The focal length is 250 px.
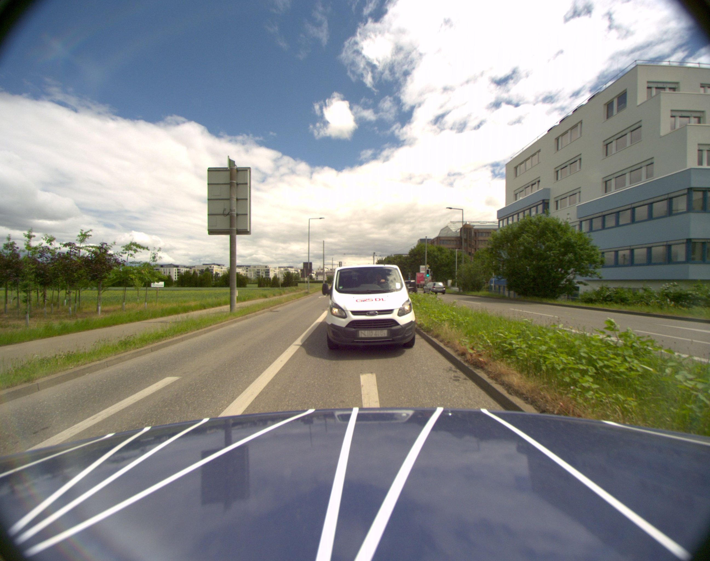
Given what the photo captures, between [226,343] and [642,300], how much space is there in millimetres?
22231

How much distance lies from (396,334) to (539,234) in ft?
63.1

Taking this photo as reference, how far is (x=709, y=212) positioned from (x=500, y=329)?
26150mm

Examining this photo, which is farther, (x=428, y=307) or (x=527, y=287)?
(x=527, y=287)

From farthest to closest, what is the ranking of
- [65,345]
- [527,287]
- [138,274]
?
[138,274], [527,287], [65,345]

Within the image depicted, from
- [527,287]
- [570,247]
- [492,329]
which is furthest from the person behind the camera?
[527,287]

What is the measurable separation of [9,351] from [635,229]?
1513 inches

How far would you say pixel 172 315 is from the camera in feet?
54.8

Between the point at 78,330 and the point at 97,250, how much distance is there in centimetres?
1129

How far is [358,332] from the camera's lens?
5.06 m

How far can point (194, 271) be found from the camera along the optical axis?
7089 centimetres

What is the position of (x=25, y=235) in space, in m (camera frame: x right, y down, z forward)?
(-25.16, -3.63, 18.99)

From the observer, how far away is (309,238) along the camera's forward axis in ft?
110

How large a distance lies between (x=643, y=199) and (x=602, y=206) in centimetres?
348

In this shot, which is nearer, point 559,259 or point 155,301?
point 559,259

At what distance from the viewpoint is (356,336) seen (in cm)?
494

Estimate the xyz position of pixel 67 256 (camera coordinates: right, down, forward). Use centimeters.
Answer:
(-2132, -200, 1842)

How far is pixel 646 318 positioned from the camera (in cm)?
982

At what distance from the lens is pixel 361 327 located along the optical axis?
15.5 ft

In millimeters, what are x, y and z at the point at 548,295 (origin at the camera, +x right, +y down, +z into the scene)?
(13081, 820, 16948)

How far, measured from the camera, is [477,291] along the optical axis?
27.1 meters

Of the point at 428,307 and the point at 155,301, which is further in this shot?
the point at 155,301

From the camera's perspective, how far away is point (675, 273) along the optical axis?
1868 centimetres
